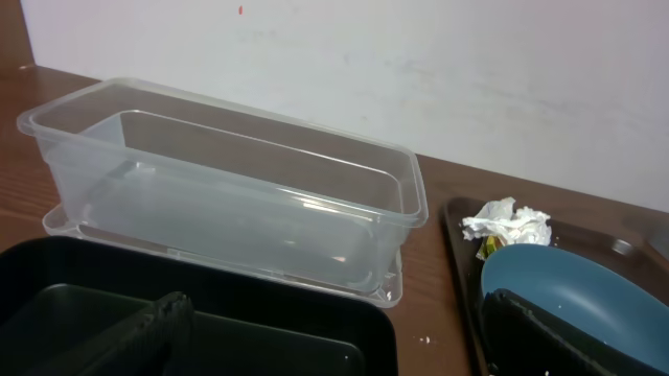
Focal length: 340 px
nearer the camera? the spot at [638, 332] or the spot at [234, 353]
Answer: The spot at [234, 353] sits closer.
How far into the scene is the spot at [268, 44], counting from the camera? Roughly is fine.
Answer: About 542 millimeters.
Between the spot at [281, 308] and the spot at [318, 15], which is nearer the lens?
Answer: The spot at [281, 308] is in front.
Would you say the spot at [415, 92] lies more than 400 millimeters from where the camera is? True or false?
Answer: True.
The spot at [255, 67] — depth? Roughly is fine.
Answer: The spot at [255, 67] sits about 562 millimeters away.
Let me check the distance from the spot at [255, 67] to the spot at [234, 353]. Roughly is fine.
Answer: The distance is about 455 millimeters.
